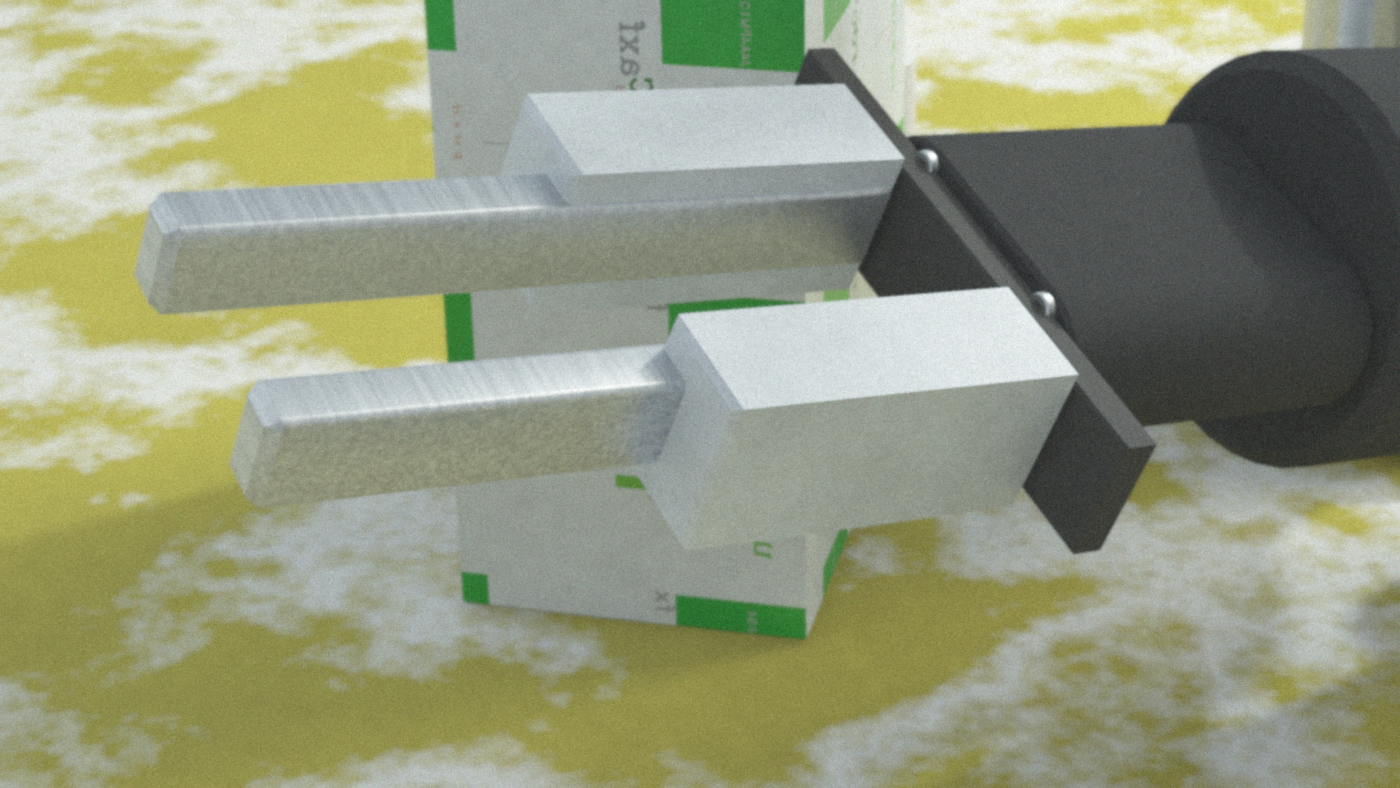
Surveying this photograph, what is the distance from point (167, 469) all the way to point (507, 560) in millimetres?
99

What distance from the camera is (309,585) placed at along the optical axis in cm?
52.9

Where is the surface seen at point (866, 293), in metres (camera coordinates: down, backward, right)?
(-0.020, -0.537, 0.033)

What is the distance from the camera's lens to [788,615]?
0.504 meters

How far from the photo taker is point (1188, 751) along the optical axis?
1.544ft

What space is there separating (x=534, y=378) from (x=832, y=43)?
149mm

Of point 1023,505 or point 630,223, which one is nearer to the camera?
point 630,223

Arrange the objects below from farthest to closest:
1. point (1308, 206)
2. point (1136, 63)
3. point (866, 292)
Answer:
point (1136, 63)
point (866, 292)
point (1308, 206)

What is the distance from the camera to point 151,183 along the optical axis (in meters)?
0.727

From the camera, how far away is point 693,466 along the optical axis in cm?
36.0

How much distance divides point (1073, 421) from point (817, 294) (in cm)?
11.1

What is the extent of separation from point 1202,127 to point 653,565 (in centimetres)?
13.3

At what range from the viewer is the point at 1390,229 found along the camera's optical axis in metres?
0.418

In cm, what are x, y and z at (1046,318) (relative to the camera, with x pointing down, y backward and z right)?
(-1.1, -39.2, 5.0)

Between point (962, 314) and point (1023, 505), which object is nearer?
point (962, 314)

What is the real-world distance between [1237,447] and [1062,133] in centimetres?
6.3

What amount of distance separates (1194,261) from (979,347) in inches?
2.05

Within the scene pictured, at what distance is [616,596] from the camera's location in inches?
20.14

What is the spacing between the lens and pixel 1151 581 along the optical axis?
1.720 feet

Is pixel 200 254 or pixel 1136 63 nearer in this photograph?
pixel 200 254

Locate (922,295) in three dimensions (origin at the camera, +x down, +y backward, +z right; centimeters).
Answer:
(-1.4, -38.2, 3.1)

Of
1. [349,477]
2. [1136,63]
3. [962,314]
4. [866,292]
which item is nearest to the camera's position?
[349,477]

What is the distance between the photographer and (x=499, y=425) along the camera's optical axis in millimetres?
347
